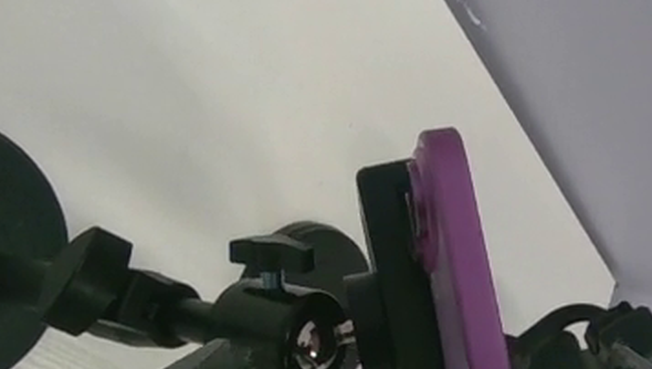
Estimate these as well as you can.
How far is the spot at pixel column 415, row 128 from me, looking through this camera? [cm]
Along the camera's viewing axis, the spot at pixel column 415, row 128 is 56.9 cm out.
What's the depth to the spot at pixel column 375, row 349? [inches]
The spot at pixel column 375, row 349 sits 7.3 in from the camera.
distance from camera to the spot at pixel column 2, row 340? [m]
Looking through the camera, the spot at pixel column 2, row 340 is about 0.337 m away.
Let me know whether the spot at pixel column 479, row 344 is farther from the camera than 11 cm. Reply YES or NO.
YES.
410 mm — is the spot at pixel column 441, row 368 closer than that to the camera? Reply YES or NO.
YES.
